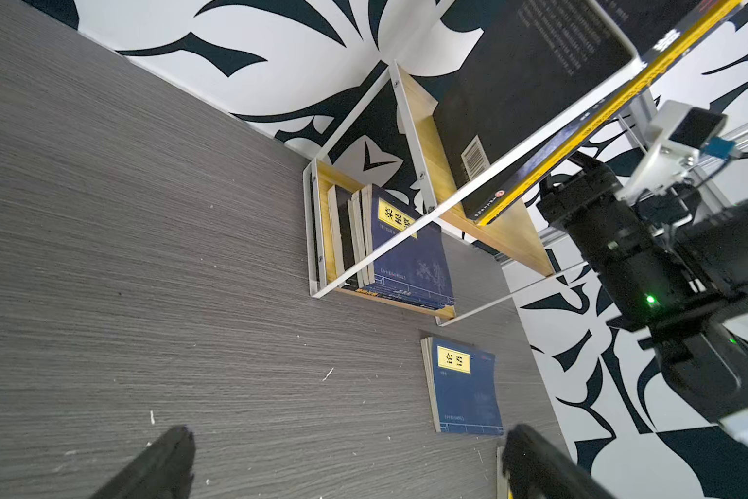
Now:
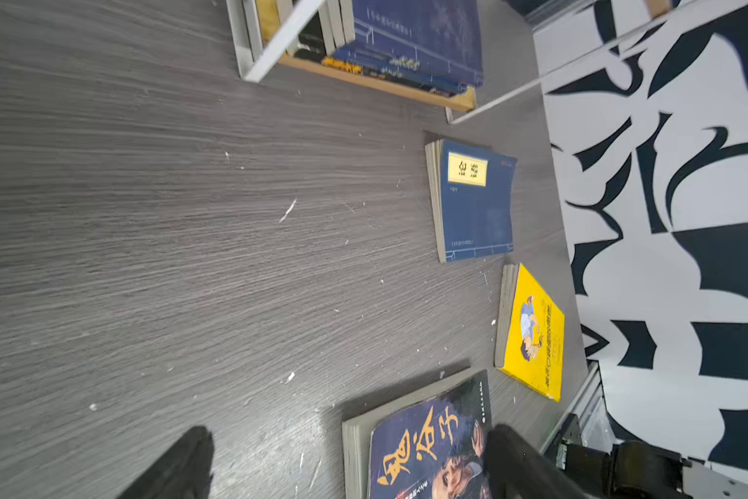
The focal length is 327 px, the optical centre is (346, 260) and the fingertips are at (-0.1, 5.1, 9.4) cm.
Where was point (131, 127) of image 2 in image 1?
[256, 319]
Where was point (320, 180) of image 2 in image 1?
[348, 356]
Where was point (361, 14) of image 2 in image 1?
[377, 271]
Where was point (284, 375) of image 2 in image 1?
[315, 497]
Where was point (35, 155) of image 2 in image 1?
[214, 330]
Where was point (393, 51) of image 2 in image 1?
[395, 287]
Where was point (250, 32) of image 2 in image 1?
[319, 275]
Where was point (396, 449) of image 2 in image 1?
out of view
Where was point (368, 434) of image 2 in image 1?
out of view
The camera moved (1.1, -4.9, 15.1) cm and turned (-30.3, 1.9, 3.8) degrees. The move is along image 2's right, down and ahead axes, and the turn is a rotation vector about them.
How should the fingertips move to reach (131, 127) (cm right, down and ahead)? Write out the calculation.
Same point in image 1: (256, 319)
Lens distortion: small
Without the rotation = (256, 319) rotated by (30.3, -1.9, -3.8) degrees = (238, 147)
Shift in x = 238 - 131 = 107 px
Pixels from centre = 238 - 346 = -108 px
Depth = (focal length * move right - pixels from centre * move ahead) / shift = (327 * 1.1 - (-108) * 15.1) / 107 = (359.7 - (-1630.8)) / 107 = 1990.5 / 107 = 18.6 cm
Right of the camera ≈ -12.4 cm
Down from the camera ≈ -7.1 cm
Offset = (right, down, depth) - fingertips = (-12.4, -7.1, 18.6) - (-0.1, 5.1, 9.4) = (-12.3, -12.2, 9.2) cm
Between the fingers? no
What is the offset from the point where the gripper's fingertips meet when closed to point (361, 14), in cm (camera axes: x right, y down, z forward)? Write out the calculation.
Same point in image 1: (377, 271)
Lens distortion: small, but non-square pixels can throw off triangulation
Depth ≈ 20.8 cm
Right of the camera ≈ 0.9 cm
Down from the camera ≈ -14.6 cm
Offset = (right, down, depth) - fingertips = (0.9, -14.6, 20.8) - (-0.1, 5.1, 9.4) = (1.0, -19.7, 11.4) cm
Between the fingers? no
